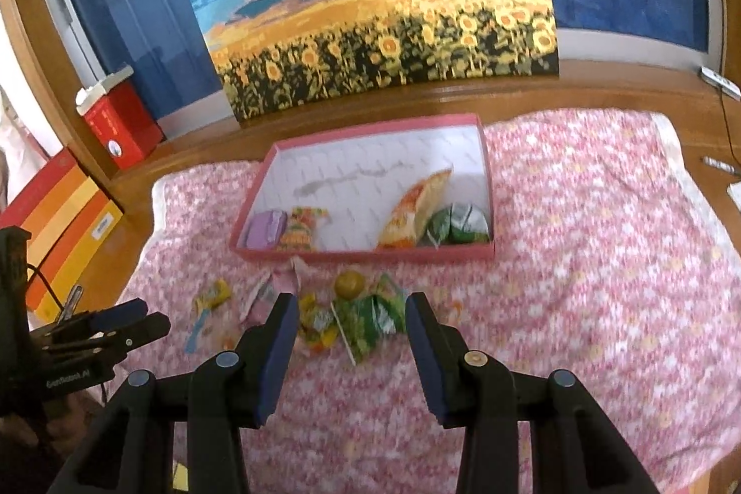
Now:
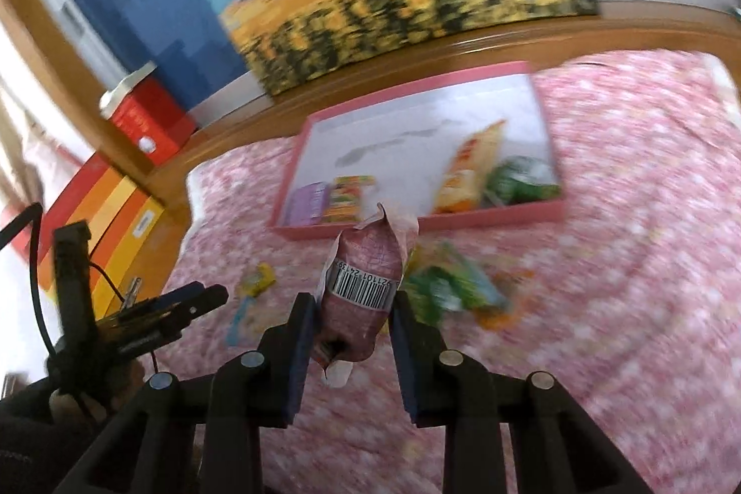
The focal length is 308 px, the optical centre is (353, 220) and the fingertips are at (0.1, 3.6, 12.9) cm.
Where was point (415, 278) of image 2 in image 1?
[356, 302]
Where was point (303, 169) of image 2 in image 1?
[263, 195]
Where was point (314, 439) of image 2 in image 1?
[266, 439]
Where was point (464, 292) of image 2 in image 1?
[398, 317]
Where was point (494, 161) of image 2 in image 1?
[436, 206]
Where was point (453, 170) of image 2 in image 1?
[398, 211]
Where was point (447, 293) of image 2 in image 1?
[384, 317]
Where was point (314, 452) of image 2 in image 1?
[266, 450]
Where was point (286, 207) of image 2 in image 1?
[246, 229]
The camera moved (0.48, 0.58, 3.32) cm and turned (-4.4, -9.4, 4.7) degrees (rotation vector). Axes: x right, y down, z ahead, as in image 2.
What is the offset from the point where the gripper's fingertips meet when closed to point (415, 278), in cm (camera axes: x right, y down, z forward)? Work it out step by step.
Same point in image 1: (356, 302)
Lens distortion: small
With the camera's turn undone = (356, 302) rotated by (4.4, 9.4, -4.7) degrees = (412, 276)
Parallax in x = 412 − 415 = -3 px, too small to triangulate
Estimated depth ≈ 20.3 cm
Right of the camera = (x − centre x) × depth ÷ focal length = (415 − 353) × 20.3 ÷ 308 = 4.1 cm
Down from the camera = (y − centre y) × depth ÷ focal length = (278 − 220) × 20.3 ÷ 308 = 3.8 cm
Offset = (right, down, depth) − fingertips = (4.1, 3.8, 20.3) − (0.1, 3.6, 12.9) = (4.0, 0.2, 7.4) cm
Between the fingers? no
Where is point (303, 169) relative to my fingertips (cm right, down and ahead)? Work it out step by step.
Same point in image 1: (263, 195)
Lens distortion: too large to triangulate
Estimated depth ≈ 36.7 cm
Right of the camera ≈ -6.2 cm
Down from the camera ≈ -6.2 cm
Offset = (right, down, depth) − fingertips = (-6.2, -6.2, 36.7) − (0.1, 3.6, 12.9) = (-6.3, -9.8, 23.8) cm
Between the fingers? no
